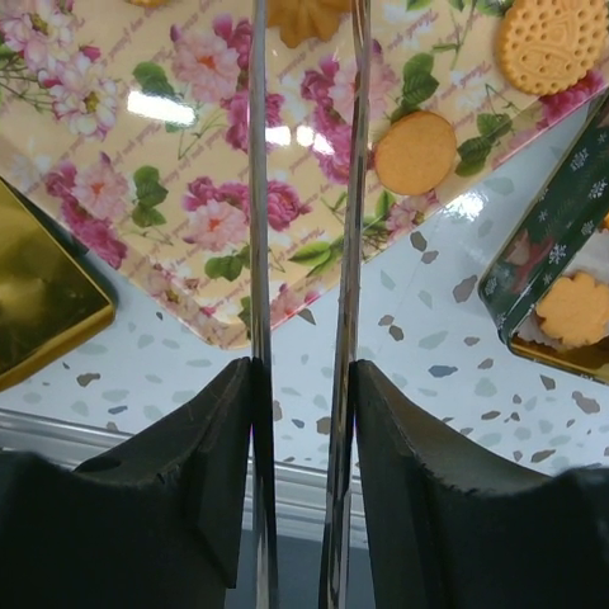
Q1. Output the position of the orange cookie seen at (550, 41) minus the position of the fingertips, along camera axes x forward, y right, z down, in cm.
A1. (7.2, 11.0, -13.9)

